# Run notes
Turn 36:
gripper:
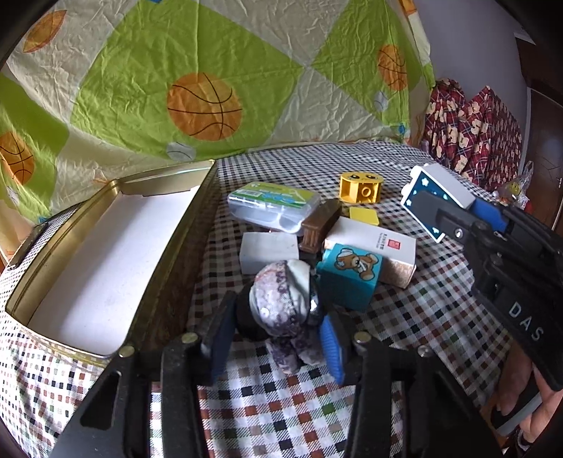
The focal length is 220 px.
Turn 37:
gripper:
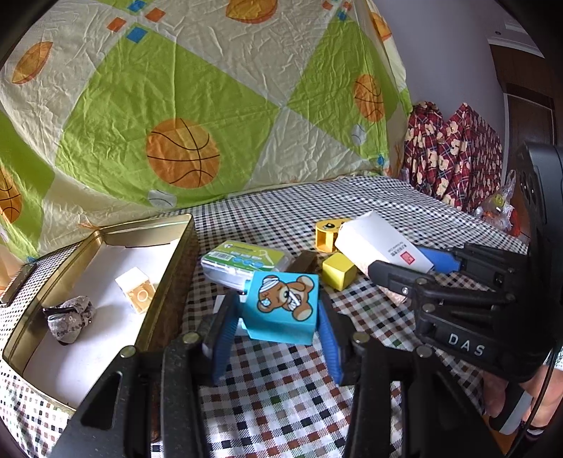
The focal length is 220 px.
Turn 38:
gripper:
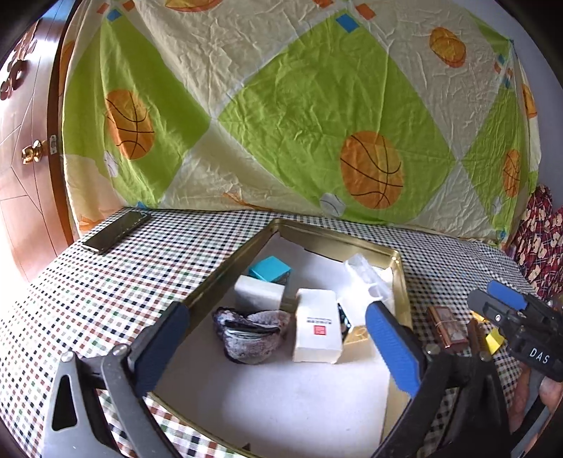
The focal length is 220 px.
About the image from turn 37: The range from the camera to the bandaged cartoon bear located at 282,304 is four inches.
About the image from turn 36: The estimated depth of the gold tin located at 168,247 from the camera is five inches.
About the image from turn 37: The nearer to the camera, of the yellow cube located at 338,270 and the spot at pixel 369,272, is the spot at pixel 369,272.
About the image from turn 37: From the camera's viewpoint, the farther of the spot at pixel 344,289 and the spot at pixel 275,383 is the spot at pixel 344,289.
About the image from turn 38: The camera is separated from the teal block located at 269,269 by nine inches.
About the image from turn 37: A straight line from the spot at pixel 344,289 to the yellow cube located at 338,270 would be one inch long.
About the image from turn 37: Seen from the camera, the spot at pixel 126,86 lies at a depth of eleven inches.
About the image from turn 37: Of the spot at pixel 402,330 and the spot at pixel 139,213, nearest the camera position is the spot at pixel 402,330.
